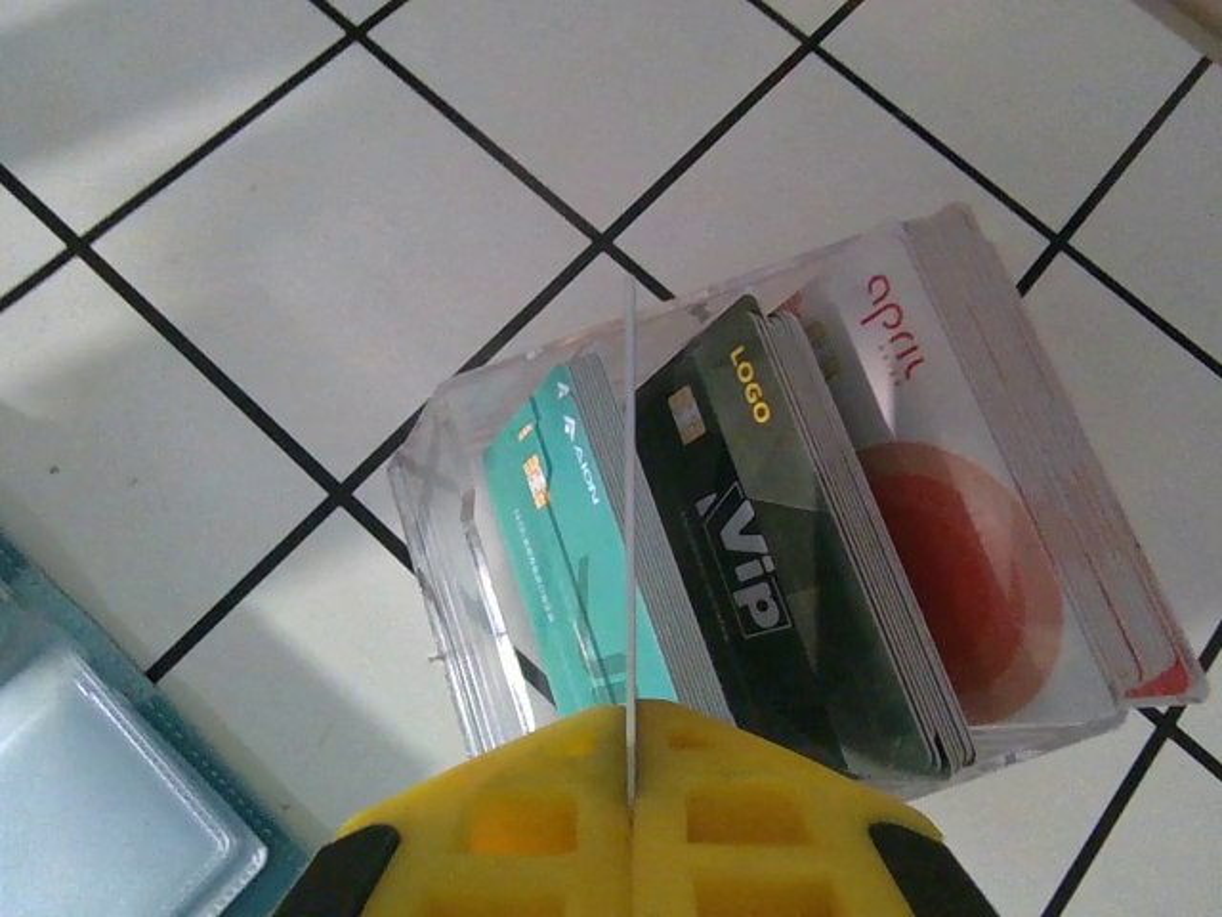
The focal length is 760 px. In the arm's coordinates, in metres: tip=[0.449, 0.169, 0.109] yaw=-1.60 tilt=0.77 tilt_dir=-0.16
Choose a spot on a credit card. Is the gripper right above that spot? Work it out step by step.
Credit card: pixel (585, 545)
Going straight down, the gripper lands at: (574, 722)
Gap right in the picture ~ -0.001 m
Gap up in the picture ~ 0.034 m
Picture right, in the arm's axes = (cos(yaw), sin(yaw)) = (cos(-1.60), sin(-1.60)) = (-0.029, -1.000)
Picture up, in the arm's axes = (-sin(yaw), cos(yaw)) = (1.000, -0.029)
Move = gap right * picture right + gap up * picture up = -0.001 * (-0.029, -1.000) + 0.034 * (1.000, -0.029) = (0.034, 0.000) m
New position = tip + move = (0.449, 0.169) + (0.034, 0.000) = (0.483, 0.169) m
Length of the move = sqrt(0.034**2 + 0.000**2) = 0.034 m
Lined up (within 0.02 m)? 0.034 >= 0.02, so no
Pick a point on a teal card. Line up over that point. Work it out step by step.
Teal card: pixel (558, 512)
Going straight down, the gripper lands at: (574, 722)
Gap right in the picture ~ -0.006 m
Gap up in the picture ~ 0.042 m
Picture right, in the arm's axes = (cos(yaw), sin(yaw)) = (cos(-1.60), sin(-1.60)) = (-0.029, -1.000)
Picture up, in the arm's axes = (-sin(yaw), cos(yaw)) = (1.000, -0.029)
Move = gap right * picture right + gap up * picture up = -0.006 * (-0.029, -1.000) + 0.042 * (1.000, -0.029) = (0.042, 0.005) m
New position = tip + move = (0.449, 0.169) + (0.042, 0.005) = (0.491, 0.174) m
Length of the move = sqrt(0.042**2 + 0.005**2) = 0.042 m
Lined up to begin with (within 0.02 m)? 0.042 >= 0.02, so no
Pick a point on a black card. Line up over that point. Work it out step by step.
Black card: pixel (764, 554)
Going straight down, the gripper lands at: (574, 722)
Gap right in the picture ~ 0.033 m
Gap up in the picture ~ 0.031 m
Picture right, in the arm's axes = (cos(yaw), sin(yaw)) = (cos(-1.60), sin(-1.60)) = (-0.029, -1.000)
Picture up, in the arm's axes = (-sin(yaw), cos(yaw)) = (1.000, -0.029)
Move = gap right * picture right + gap up * picture up = 0.033 * (-0.029, -1.000) + 0.031 * (1.000, -0.029) = (0.030, -0.034) m
New position = tip + move = (0.449, 0.169) + (0.030, -0.034) = (0.479, 0.135) m
Length of the move = sqrt(0.030**2 + (-0.034)**2) = 0.045 m
Lined up to begin with (within 0.02 m)? 0.045 >= 0.02, so no
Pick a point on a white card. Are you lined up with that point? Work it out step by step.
White card: pixel (955, 488)
Going straight down, the gripper lands at: (574, 722)
Gap right in the picture ~ 0.061 m
Gap up in the picture ~ 0.039 m
Picture right, in the arm's axes = (cos(yaw), sin(yaw)) = (cos(-1.60), sin(-1.60)) = (-0.029, -1.000)
Picture up, in the arm's axes = (-sin(yaw), cos(yaw)) = (1.000, -0.029)
Move = gap right * picture right + gap up * picture up = 0.061 * (-0.029, -1.000) + 0.039 * (1.000, -0.029) = (0.037, -0.062) m
New position = tip + move = (0.449, 0.169) + (0.037, -0.062) = (0.486, 0.107) m
Length of the move = sqrt(0.037**2 + (-0.062)**2) = 0.072 m
Lined up (within 0.02 m)? 0.072 >= 0.02, so no
